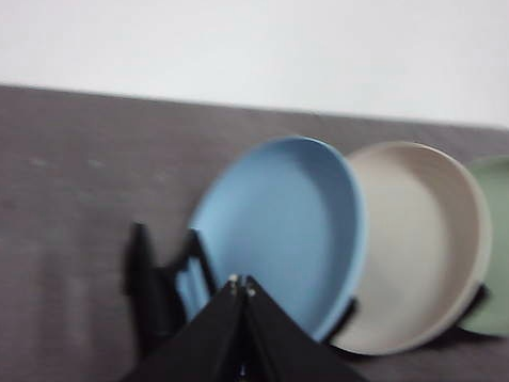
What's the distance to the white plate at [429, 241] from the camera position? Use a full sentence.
Looking through the camera, the white plate at [429, 241] is about 43.4 centimetres away.
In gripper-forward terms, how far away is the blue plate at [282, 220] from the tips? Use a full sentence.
To be level with the blue plate at [282, 220], the gripper must still advance 27.8 centimetres.
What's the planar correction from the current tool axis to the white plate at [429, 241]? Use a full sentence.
In the gripper frame, pointing the fingers straight at the white plate at [429, 241] calls for a shift of 16.8 centimetres right and 12.0 centimetres down.
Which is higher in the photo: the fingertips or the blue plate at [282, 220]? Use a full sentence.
The blue plate at [282, 220] is higher in the photo.
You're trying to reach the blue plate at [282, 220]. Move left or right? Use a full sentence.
In this image, the blue plate at [282, 220] sits on the gripper's right.
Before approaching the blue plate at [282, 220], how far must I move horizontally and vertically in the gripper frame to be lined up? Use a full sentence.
The in-plane displacement from the gripper axis to the blue plate at [282, 220] amounts to 3.6 centimetres right and 9.9 centimetres down.
